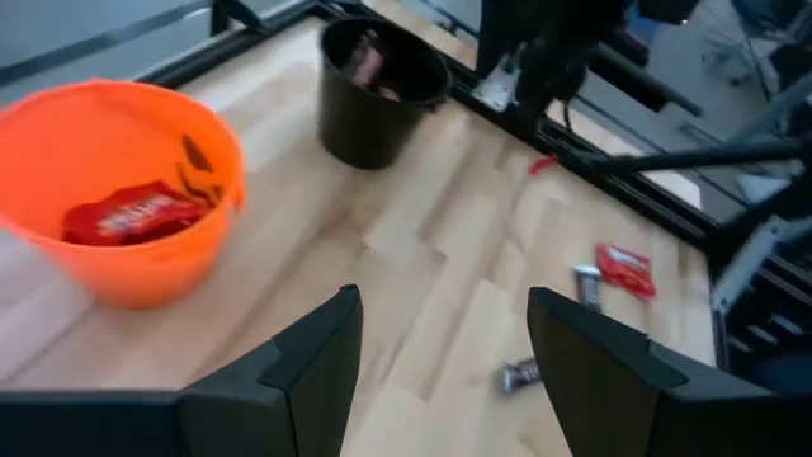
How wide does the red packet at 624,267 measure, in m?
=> roughly 0.085 metres
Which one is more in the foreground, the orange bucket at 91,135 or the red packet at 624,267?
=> the orange bucket
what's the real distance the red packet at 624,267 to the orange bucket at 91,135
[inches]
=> roughly 23.0 inches
